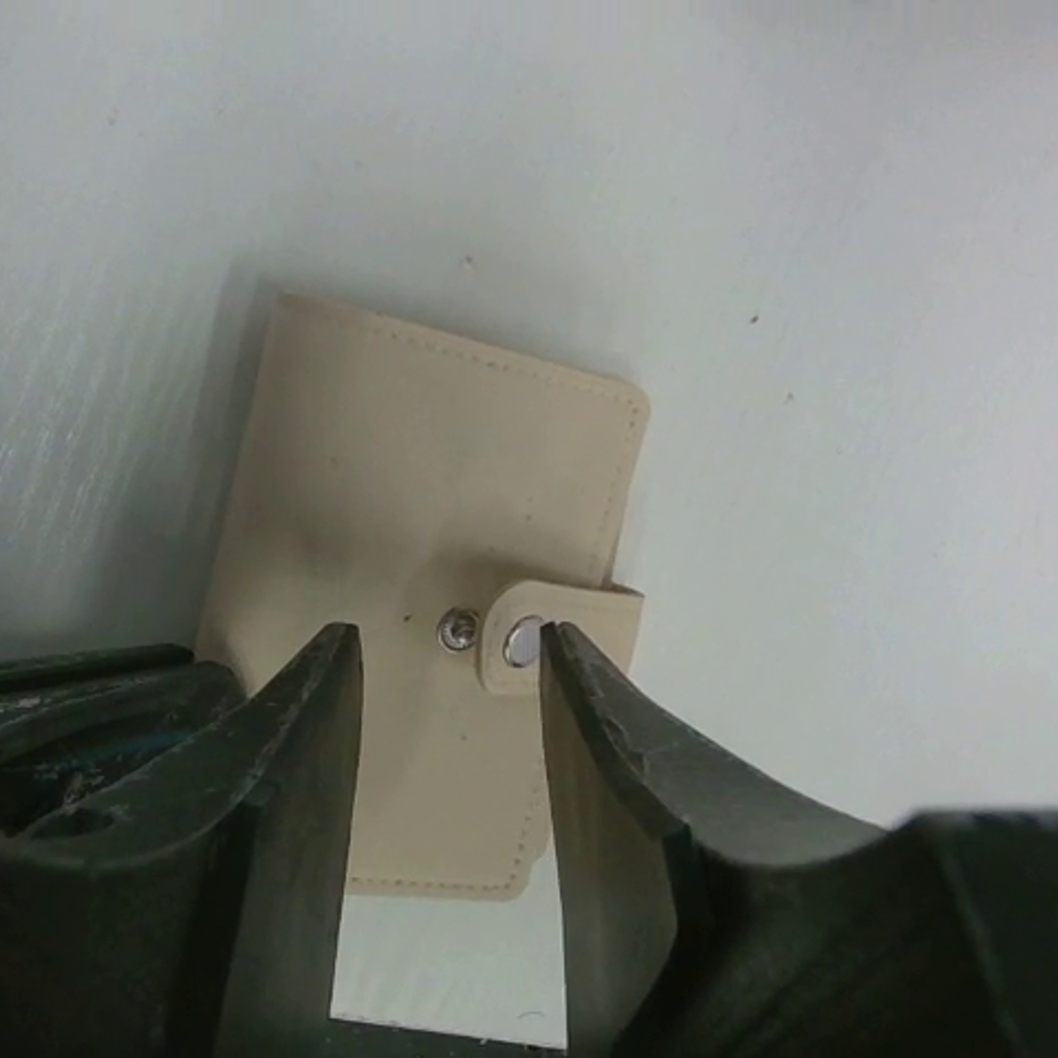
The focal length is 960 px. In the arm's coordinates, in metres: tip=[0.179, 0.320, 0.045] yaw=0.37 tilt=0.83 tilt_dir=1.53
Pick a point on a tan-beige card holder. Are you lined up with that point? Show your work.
Tan-beige card holder: pixel (439, 452)
Where the gripper would land if it went straight down: (397, 608)
Error right in the picture ~ 0.008 m
Error up in the picture ~ 0.028 m
Picture right, in the arm's axes = (cos(yaw), sin(yaw)) = (cos(0.37), sin(0.37)) = (0.932, 0.362)
Picture up, in the arm's axes = (-sin(yaw), cos(yaw)) = (-0.362, 0.932)
Move = error right * picture right + error up * picture up = 0.008 * (0.932, 0.362) + 0.028 * (-0.362, 0.932) = (-0.003, 0.029) m
New position = tip + move = (0.179, 0.320) + (-0.003, 0.029) = (0.176, 0.349) m
Length of the move = sqrt((-0.003)**2 + 0.029**2) = 0.029 m
Lined up (within 0.02 m)? 0.029 >= 0.02, so no
